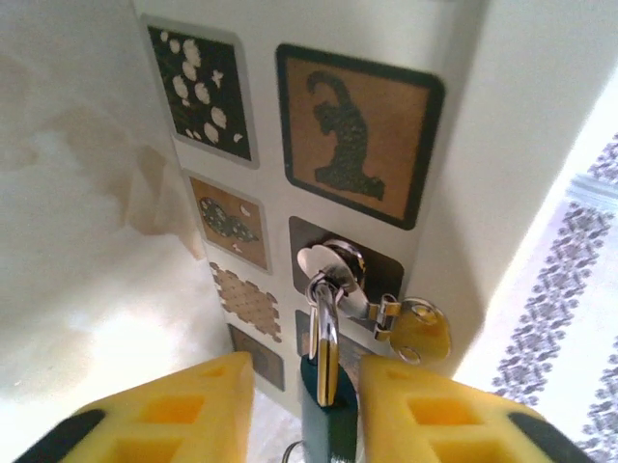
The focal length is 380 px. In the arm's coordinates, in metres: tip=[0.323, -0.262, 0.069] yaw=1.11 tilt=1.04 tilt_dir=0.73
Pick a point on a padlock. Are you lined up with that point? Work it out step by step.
Padlock: at (328, 420)
Spot straight below the gripper: (305, 373)
Error right in the picture ~ -0.006 m (measured in the arm's xy plane; from this camera angle, the point appears right of the landing spot)
Error up in the picture ~ 0.001 m
Picture right, in the arm's axes = (cos(yaw), sin(yaw)) = (cos(1.11), sin(1.11)) = (0.445, 0.896)
Picture up, in the arm's axes = (-sin(yaw), cos(yaw)) = (-0.896, 0.445)
Move = error right * picture right + error up * picture up = -0.006 * (0.445, 0.896) + 0.001 * (-0.896, 0.445) = (-0.004, -0.005) m
New position = tip + move = (0.323, -0.262) + (-0.004, -0.005) = (0.319, -0.267) m
Length of the move = sqrt((-0.004)**2 + (-0.005)**2) = 0.006 m
Lined up (within 0.02 m)? 0.006 < 0.02, so yes
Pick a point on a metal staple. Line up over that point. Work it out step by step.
Metal staple: at (315, 285)
Spot straight below the gripper: (305, 373)
Error right in the picture ~ 0.011 m
Error up in the picture ~ 0.020 m
Picture right, in the arm's axes = (cos(yaw), sin(yaw)) = (cos(1.11), sin(1.11)) = (0.445, 0.896)
Picture up, in the arm's axes = (-sin(yaw), cos(yaw)) = (-0.896, 0.445)
Move = error right * picture right + error up * picture up = 0.011 * (0.445, 0.896) + 0.020 * (-0.896, 0.445) = (-0.013, 0.019) m
New position = tip + move = (0.323, -0.262) + (-0.013, 0.019) = (0.310, -0.243) m
Length of the move = sqrt((-0.013)**2 + 0.019**2) = 0.023 m
Lined up before the move (within 0.02 m)? 0.023 >= 0.02, so no
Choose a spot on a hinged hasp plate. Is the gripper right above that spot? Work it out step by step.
Hinged hasp plate: at (420, 333)
Spot straight below the gripper: (305, 373)
Error right in the picture ~ 0.016 m
Error up in the picture ~ 0.015 m
Picture right, in the arm's axes = (cos(yaw), sin(yaw)) = (cos(1.11), sin(1.11)) = (0.445, 0.896)
Picture up, in the arm's axes = (-sin(yaw), cos(yaw)) = (-0.896, 0.445)
Move = error right * picture right + error up * picture up = 0.016 * (0.445, 0.896) + 0.015 * (-0.896, 0.445) = (-0.006, 0.021) m
New position = tip + move = (0.323, -0.262) + (-0.006, 0.021) = (0.317, -0.241) m
Length of the move = sqrt((-0.006)**2 + 0.021**2) = 0.022 m
Lined up (within 0.02 m)? 0.022 >= 0.02, so no
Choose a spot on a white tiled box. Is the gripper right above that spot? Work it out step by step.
White tiled box: at (454, 145)
Spot straight below the gripper: (305, 373)
Error right in the picture ~ 0.021 m
Error up in the picture ~ 0.059 m
Picture right, in the arm's axes = (cos(yaw), sin(yaw)) = (cos(1.11), sin(1.11)) = (0.445, 0.896)
Picture up, in the arm's axes = (-sin(yaw), cos(yaw)) = (-0.896, 0.445)
Move = error right * picture right + error up * picture up = 0.021 * (0.445, 0.896) + 0.059 * (-0.896, 0.445) = (-0.044, 0.045) m
New position = tip + move = (0.323, -0.262) + (-0.044, 0.045) = (0.279, -0.217) m
Length of the move = sqrt((-0.044)**2 + 0.045**2) = 0.063 m
Lined up (within 0.02 m)? 0.063 >= 0.02, so no
